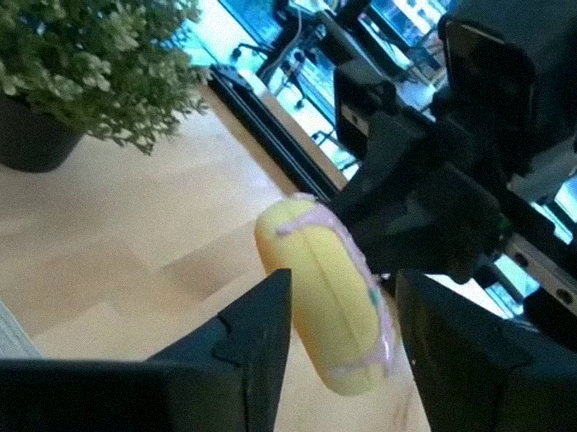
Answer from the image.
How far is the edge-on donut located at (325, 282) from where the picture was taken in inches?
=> 4.6 inches.
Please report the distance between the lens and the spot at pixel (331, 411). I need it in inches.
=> 15.0 inches.
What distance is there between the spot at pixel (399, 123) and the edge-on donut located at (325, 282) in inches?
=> 4.0 inches.
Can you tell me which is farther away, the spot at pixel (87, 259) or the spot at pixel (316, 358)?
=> The spot at pixel (87, 259).
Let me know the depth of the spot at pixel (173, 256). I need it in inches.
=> 14.9 inches.
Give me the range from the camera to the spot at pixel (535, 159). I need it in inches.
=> 6.5 inches.
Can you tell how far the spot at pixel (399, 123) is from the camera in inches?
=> 7.2 inches.
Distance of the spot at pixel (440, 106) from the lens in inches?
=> 7.2 inches.
